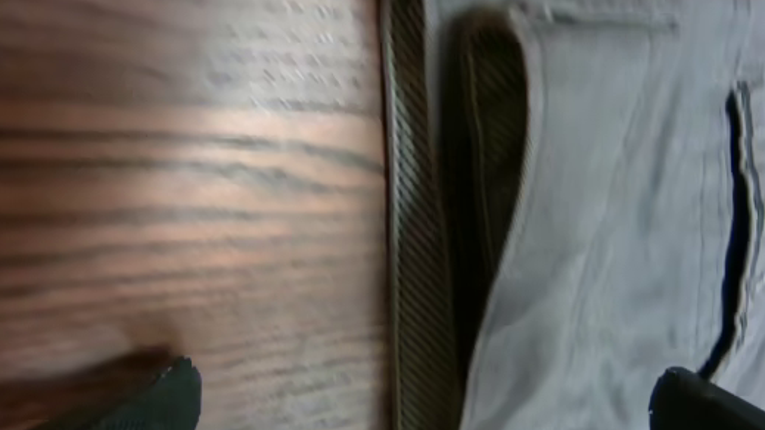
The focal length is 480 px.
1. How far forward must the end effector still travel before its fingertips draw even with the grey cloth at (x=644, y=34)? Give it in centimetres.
4.0
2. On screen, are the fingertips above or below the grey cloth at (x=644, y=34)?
below
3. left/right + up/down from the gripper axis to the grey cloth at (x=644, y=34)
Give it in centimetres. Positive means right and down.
(4.8, -6.2)
